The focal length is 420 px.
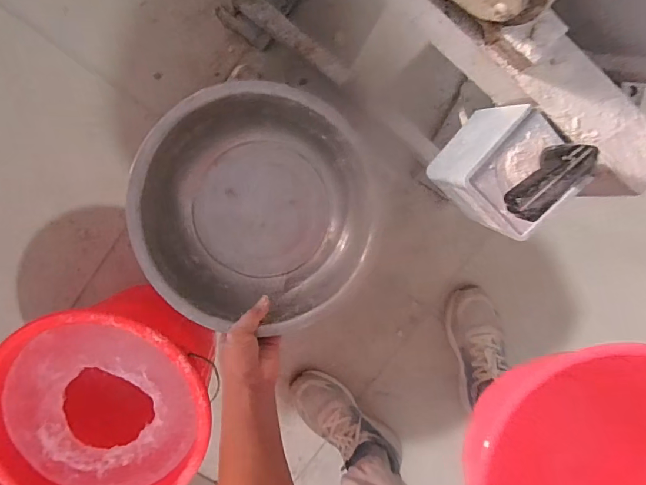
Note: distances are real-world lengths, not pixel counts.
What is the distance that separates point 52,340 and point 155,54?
20.41 inches

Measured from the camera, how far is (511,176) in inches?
13.44

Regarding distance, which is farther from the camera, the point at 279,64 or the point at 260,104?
the point at 279,64

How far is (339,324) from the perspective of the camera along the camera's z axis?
3.000 feet

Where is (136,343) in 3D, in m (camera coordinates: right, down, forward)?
(-0.272, 0.147, 0.614)

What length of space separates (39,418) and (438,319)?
0.747m

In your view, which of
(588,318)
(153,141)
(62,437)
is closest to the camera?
(153,141)

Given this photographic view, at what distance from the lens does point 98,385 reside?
778mm

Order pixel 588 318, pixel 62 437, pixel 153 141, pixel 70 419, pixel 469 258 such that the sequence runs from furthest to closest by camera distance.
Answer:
1. pixel 588 318
2. pixel 469 258
3. pixel 70 419
4. pixel 62 437
5. pixel 153 141

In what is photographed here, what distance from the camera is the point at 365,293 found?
901 mm

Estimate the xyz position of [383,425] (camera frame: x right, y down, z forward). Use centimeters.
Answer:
(14.1, 42.3, 97.3)

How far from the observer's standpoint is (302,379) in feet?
2.942

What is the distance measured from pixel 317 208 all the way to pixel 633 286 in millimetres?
880

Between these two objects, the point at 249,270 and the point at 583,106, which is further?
the point at 249,270

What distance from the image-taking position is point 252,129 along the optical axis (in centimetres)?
62.7

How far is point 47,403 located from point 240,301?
0.320 m

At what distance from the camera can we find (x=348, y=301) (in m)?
0.899

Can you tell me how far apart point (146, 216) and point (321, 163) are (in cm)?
26.5

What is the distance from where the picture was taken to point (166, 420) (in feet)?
2.117

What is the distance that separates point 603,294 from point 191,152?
0.972 m

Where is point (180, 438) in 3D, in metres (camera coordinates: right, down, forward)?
(-0.218, 0.300, 0.646)

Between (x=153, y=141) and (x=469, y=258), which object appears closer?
(x=153, y=141)

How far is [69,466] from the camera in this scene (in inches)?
24.94
